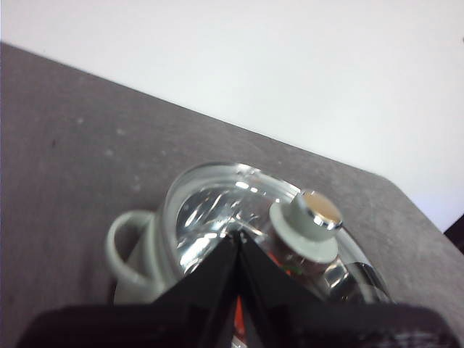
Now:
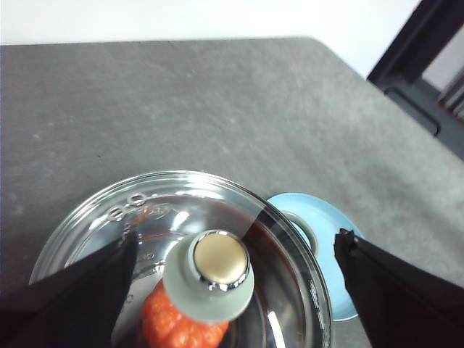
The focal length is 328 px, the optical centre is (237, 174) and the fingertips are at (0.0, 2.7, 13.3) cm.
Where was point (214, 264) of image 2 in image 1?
[318, 209]
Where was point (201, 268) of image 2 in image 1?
[308, 206]
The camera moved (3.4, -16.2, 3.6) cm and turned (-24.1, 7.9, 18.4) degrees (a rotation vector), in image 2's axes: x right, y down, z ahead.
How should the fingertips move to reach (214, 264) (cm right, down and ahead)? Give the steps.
Match in image 1: (318, 209)
Lens distortion: small
With the camera's turn undone = (318, 209) rotated by (24.1, -7.9, -18.4) degrees = (259, 49)
Disparity in y = 49 - 264 = -215 px
Pixels from centre = 49 - 174 = -125 px
Depth = (focal length * move down - pixels from centre * move ahead) / disparity = (328 * (-16.2) - (-125) * 3.6) / (-215) = (-5313.6 - (-450)) / (-215) = -4863.6 / (-215) = 22.6 cm
Right of the camera = (x - centre x) * depth / focal length = (214 - 237) * 22.6 / 328 = -1.6 cm
Down from the camera = (y - centre y) * depth / focal length = (264 - 174) * 22.6 / 328 = 6.2 cm
Offset = (right, down, depth) - fingertips = (-1.6, 6.2, 22.6) - (0.0, 2.7, 13.3) = (-1.6, 3.5, 9.3) cm
Is that point where the fingertips would close? no
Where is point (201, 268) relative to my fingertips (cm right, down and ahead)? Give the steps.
Match in image 1: (308, 206)
Lens distortion: small
With the camera's turn undone = (308, 206) rotated by (24.1, -7.9, -18.4) degrees = (248, 49)
Disparity in y = 49 - 268 = -219 px
Pixels from centre = 49 - 174 = -125 px
Depth = (focal length * move down - pixels from centre * move ahead) / disparity = (328 * (-16.2) - (-125) * 3.6) / (-219) = (-5313.6 - (-450)) / (-219) = -4863.6 / (-219) = 22.2 cm
Right of the camera = (x - centre x) * depth / focal length = (201 - 237) * 22.2 / 328 = -2.4 cm
Down from the camera = (y - centre y) * depth / focal length = (268 - 174) * 22.2 / 328 = 6.4 cm
Offset = (right, down, depth) - fingertips = (-2.4, 6.4, 22.2) - (0.0, 2.7, 13.3) = (-2.4, 3.7, 8.9) cm
Is that point where the fingertips would close? no
